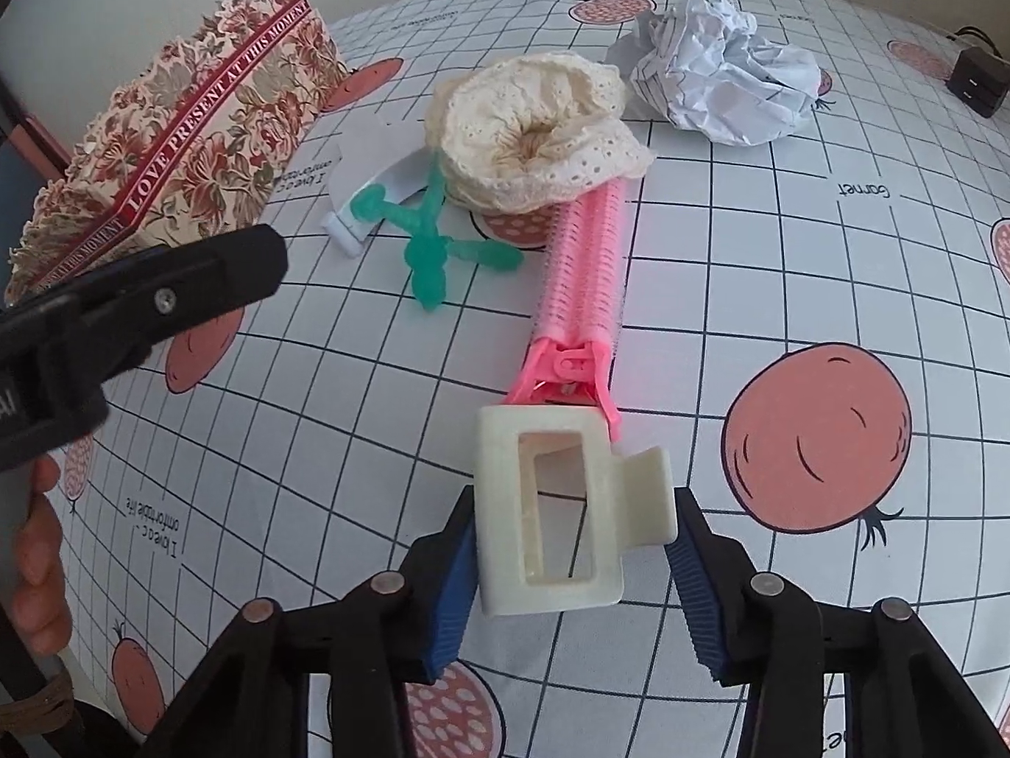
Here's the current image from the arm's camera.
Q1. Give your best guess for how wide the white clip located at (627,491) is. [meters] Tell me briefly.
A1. About 0.045 m.

